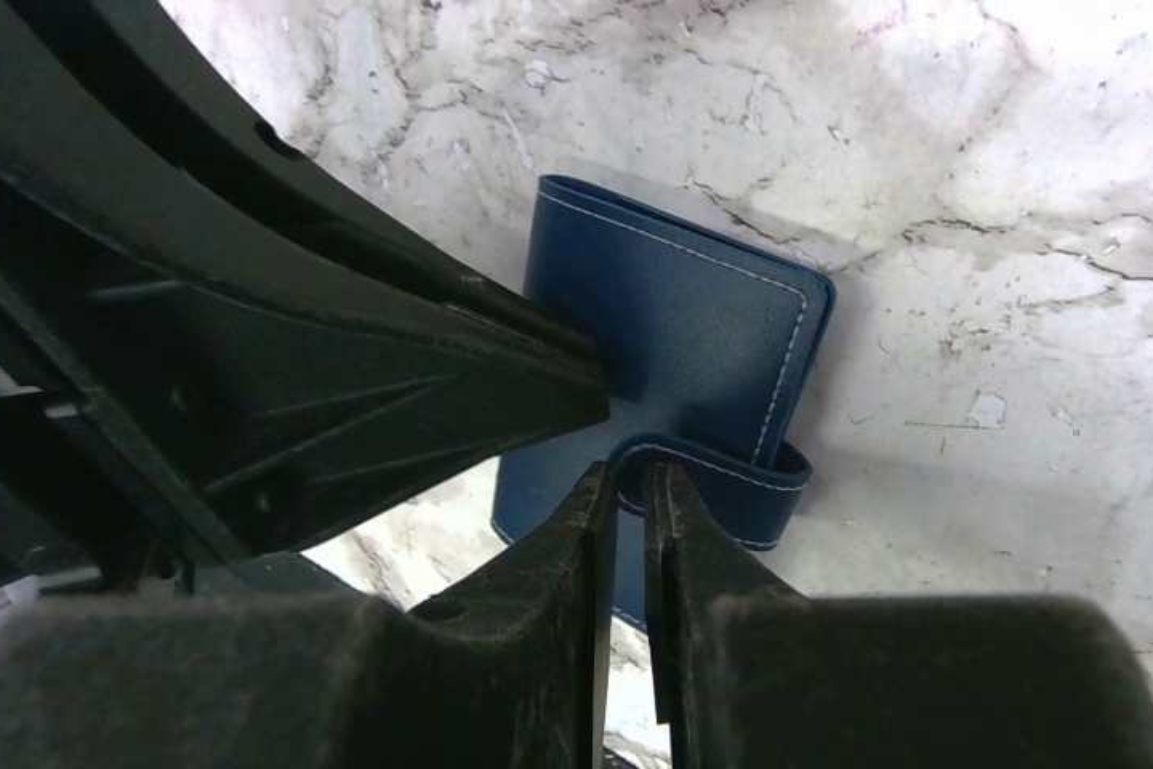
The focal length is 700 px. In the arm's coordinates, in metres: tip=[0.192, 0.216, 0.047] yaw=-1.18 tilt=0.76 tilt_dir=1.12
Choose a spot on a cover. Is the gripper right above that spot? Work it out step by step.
Cover: pixel (687, 335)
Going straight down, the gripper lands at: (675, 447)
Offset right in the picture ≈ 0.003 m
Offset up in the picture ≈ 0.027 m
Picture right, in the arm's axes = (cos(yaw), sin(yaw)) = (cos(-1.18), sin(-1.18)) = (0.381, -0.925)
Picture up, in the arm's axes = (-sin(yaw), cos(yaw)) = (0.925, 0.381)
Move = offset right × picture right + offset up × picture up = 0.003 × (0.381, -0.925) + 0.027 × (0.925, 0.381) = (0.026, 0.008) m
New position = tip + move = (0.192, 0.216) + (0.026, 0.008) = (0.218, 0.224) m
Length of the move = √(0.026² + 0.008²) = 0.027 m
Lined up (within 0.02 m)? 0.027 ≥ 0.02, so no
